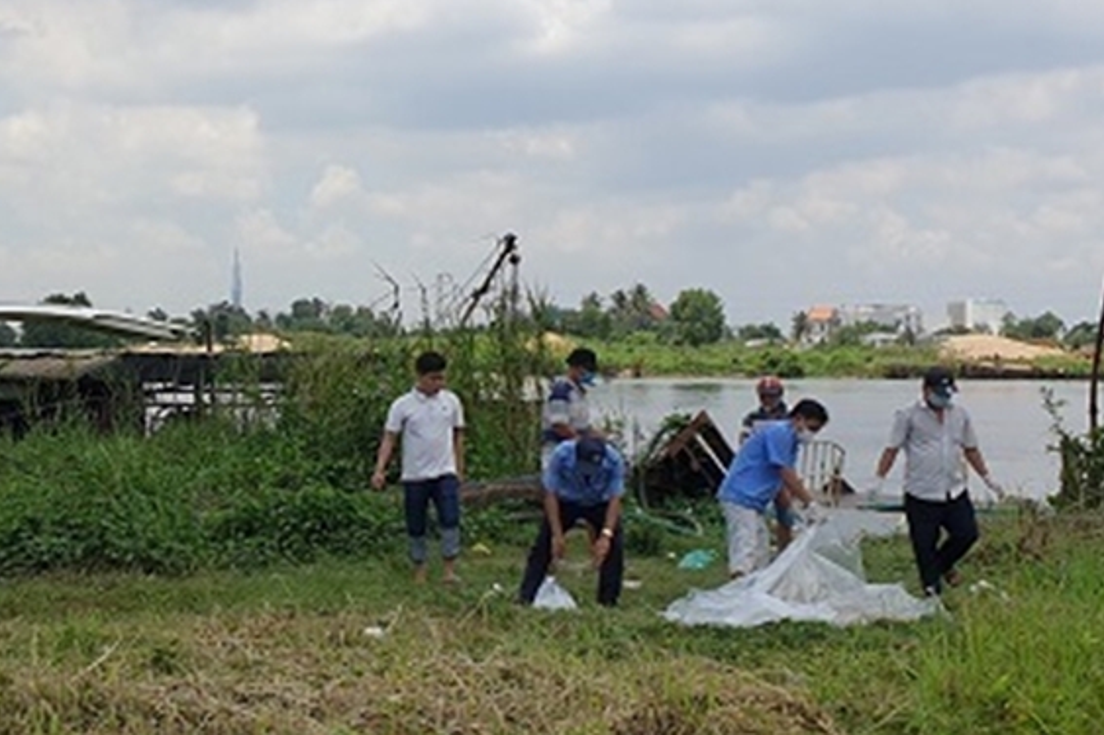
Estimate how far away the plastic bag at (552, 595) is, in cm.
1034.4
